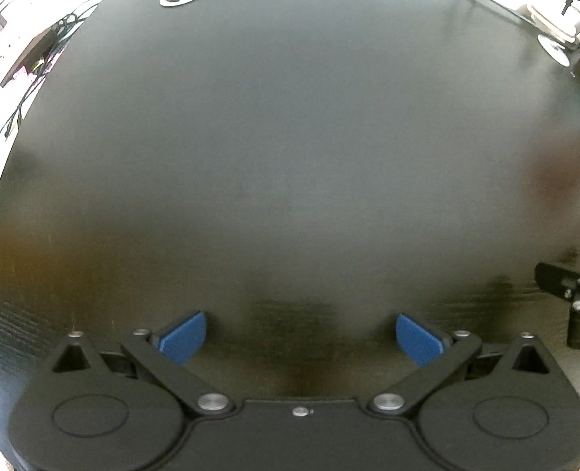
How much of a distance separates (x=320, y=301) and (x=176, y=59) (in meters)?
0.203

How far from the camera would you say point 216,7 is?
21.3 cm

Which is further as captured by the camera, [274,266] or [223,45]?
[223,45]

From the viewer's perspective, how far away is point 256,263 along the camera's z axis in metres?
0.146

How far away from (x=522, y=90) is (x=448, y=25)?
0.307 ft

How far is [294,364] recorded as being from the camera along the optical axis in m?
0.132

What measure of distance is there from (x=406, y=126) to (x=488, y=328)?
0.129 meters

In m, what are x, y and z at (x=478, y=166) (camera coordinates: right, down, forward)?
(0.119, -0.045, 0.160)

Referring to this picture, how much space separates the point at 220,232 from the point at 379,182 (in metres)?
0.088

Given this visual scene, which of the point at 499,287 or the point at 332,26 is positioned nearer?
the point at 499,287

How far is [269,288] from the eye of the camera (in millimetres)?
143

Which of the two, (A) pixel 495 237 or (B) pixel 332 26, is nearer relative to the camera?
(A) pixel 495 237

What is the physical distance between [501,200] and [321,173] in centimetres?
11.5

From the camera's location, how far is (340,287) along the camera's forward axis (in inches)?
5.59

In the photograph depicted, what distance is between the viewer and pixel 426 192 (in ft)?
0.509

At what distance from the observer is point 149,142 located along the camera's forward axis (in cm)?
16.9

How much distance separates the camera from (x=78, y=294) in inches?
5.62

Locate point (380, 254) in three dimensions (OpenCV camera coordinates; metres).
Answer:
(0.045, 0.009, 0.146)

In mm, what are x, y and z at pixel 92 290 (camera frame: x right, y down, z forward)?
(-114, 30, 143)

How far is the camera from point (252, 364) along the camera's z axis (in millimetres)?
133

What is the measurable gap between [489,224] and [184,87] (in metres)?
0.215
